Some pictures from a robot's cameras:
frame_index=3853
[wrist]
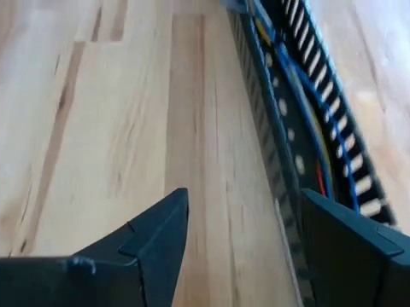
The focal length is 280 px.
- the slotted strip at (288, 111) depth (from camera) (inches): 9
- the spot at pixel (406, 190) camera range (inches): 8
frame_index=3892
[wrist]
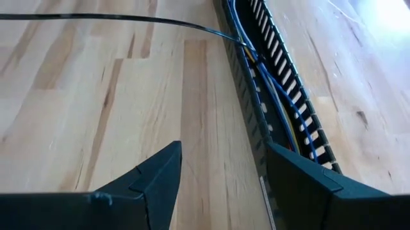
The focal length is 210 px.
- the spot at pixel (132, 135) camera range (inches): 8
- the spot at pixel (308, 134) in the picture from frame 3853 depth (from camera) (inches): 8
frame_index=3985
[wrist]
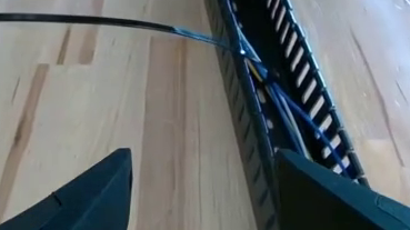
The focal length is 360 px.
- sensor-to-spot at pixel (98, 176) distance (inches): 3
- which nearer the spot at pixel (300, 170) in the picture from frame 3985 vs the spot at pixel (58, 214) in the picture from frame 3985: spot at pixel (58, 214) in the picture from frame 3985
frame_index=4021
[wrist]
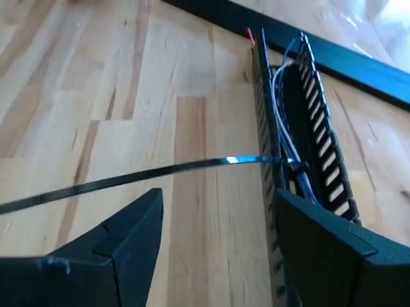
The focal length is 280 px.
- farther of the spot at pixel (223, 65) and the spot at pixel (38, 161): spot at pixel (223, 65)
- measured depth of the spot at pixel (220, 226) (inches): 9
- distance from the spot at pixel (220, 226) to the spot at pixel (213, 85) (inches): 6
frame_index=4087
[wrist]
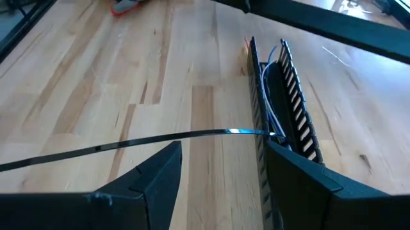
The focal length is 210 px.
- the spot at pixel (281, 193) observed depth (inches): 3
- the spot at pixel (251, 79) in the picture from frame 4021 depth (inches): 13
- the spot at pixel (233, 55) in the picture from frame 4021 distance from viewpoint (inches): 13
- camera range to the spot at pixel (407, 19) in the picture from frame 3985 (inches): 13
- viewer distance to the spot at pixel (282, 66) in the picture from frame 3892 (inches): 9
